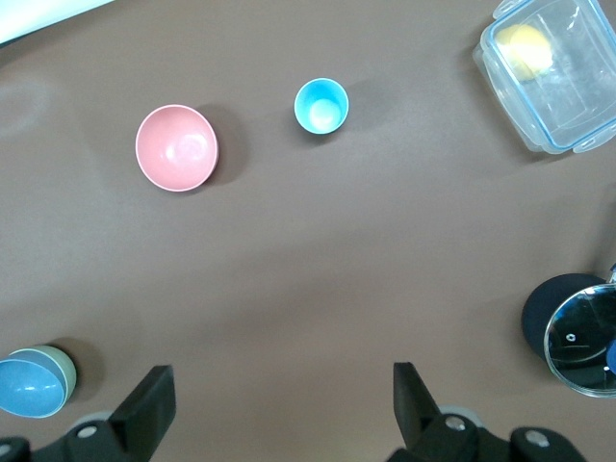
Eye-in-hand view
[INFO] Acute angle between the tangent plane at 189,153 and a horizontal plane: 2 degrees
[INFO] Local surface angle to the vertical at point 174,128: 63 degrees
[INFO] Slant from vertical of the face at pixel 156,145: 57 degrees
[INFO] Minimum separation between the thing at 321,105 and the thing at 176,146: 0.137 metres
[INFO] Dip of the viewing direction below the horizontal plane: 80 degrees
